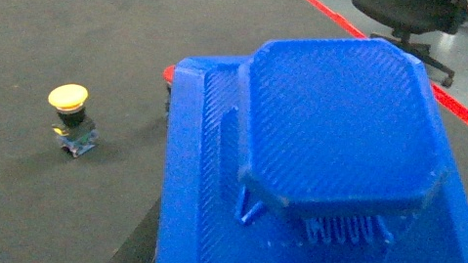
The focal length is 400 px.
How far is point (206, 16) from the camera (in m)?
0.871
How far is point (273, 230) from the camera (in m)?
0.059
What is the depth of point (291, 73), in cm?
6.2
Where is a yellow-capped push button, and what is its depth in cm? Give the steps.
Position in the image: (67, 98)
Edges: (48, 98), (86, 98)
Apparent size = 86 - 48 = 38 px
Physical size ≈ 4.0 cm
Distance from the camera = focal length × physical size / apparent size = 400 × 4.0 / 38 = 42.1 cm
